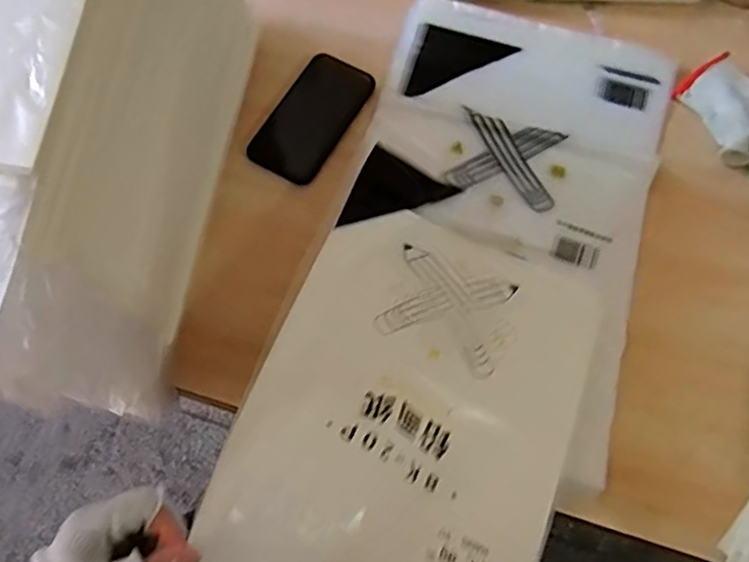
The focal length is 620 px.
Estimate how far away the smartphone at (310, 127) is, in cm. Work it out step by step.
Edge pixels: (348, 63), (273, 173)
True size parallel to the image plane ≈ 14.0 cm
Size in the image = √((348 − 273)² + (173 − 63)²) = 133 px
Distance from the camera = focal length × true size ÷ size in the image = 620 × 14.0 ÷ 133 = 65.3 cm
